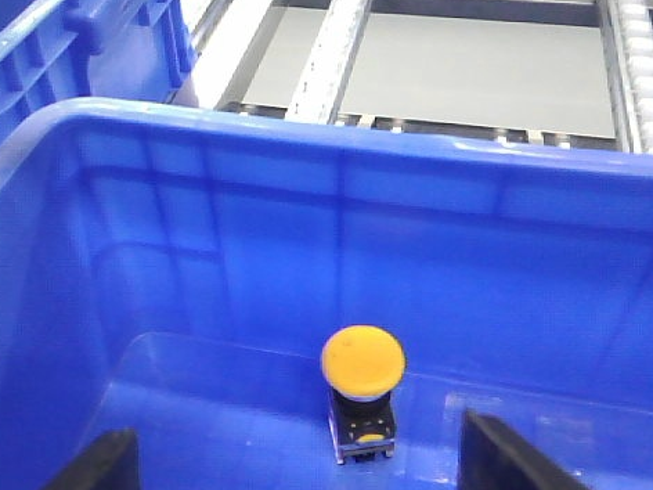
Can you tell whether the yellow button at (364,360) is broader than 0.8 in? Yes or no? Yes.
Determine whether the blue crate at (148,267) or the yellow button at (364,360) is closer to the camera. For the blue crate at (148,267) versus the yellow button at (364,360), closer to the camera is the yellow button.
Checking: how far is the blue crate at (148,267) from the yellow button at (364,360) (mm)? The estimated distance from the yellow button at (364,360) to the blue crate at (148,267) is 134 mm.
